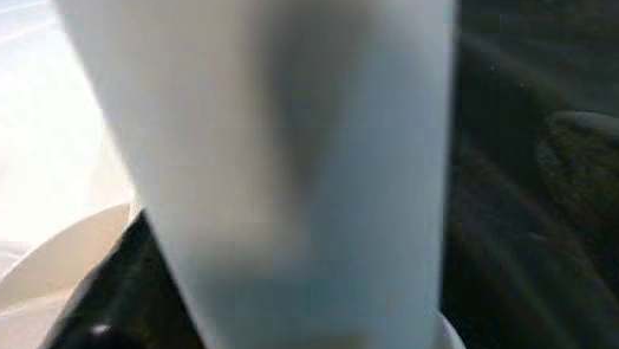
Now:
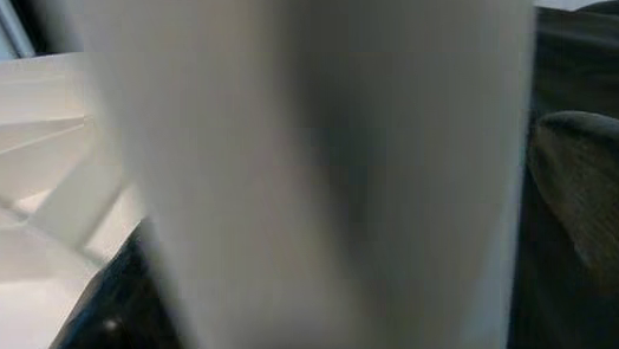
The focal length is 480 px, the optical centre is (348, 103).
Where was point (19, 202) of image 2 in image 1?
out of view
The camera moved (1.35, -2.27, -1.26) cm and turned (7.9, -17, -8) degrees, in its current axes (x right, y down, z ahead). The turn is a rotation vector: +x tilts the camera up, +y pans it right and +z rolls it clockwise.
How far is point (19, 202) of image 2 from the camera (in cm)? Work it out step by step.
Same point in image 1: out of view, so can't triangulate
Estimated depth ≈ 22.6 cm
